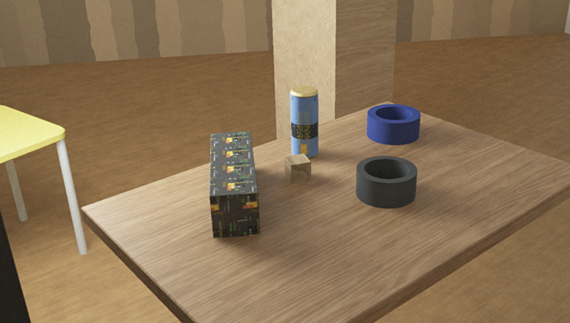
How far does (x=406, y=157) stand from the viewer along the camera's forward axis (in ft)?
3.768

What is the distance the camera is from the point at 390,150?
1178 mm

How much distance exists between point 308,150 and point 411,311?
2.722 feet

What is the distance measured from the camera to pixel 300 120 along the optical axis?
1.113 metres

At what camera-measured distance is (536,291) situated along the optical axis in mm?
1814

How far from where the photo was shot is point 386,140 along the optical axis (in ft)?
3.932

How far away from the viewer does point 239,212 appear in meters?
0.895

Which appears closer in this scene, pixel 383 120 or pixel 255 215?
pixel 255 215

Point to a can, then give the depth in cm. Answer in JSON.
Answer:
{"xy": [304, 121], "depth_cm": 111.3}

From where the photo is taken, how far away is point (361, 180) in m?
0.983

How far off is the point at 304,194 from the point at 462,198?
0.879 feet

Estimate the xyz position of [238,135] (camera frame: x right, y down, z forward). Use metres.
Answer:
(-0.085, -0.047, 1.078)

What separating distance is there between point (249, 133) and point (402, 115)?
36.2cm

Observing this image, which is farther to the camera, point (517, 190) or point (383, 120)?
point (383, 120)

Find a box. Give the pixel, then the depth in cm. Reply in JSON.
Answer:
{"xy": [233, 186], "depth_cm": 90.4}

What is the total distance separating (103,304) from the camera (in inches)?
71.39

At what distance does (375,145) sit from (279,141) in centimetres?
19.6

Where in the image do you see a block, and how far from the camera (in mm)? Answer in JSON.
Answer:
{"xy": [298, 168], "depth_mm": 1053}

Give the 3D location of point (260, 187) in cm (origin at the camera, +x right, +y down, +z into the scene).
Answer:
(-4.4, 4.6, 105.5)
